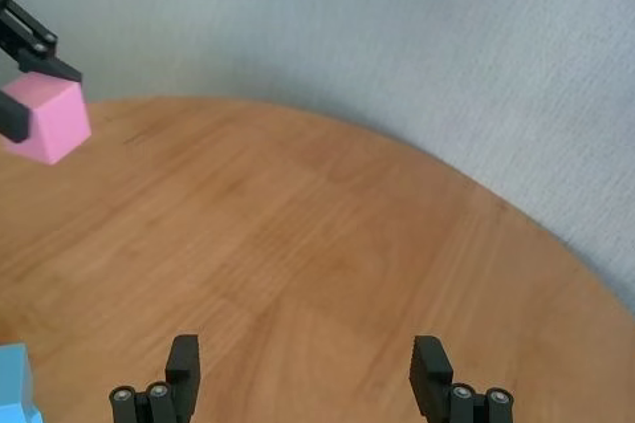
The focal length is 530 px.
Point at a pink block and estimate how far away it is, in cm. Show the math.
Location: (55, 102)
Opposite edges: (46, 75), (48, 163)
Span in the image = sqrt((48 - 46)^2 + (163 - 75)^2) = 88 px
Actual span: about 4.3 cm
Distance from the camera = focal length * actual span / span in the image = 530 * 4.3 / 88 = 25.9 cm
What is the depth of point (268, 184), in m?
0.444
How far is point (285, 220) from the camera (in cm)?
41.4
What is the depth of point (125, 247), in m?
0.364
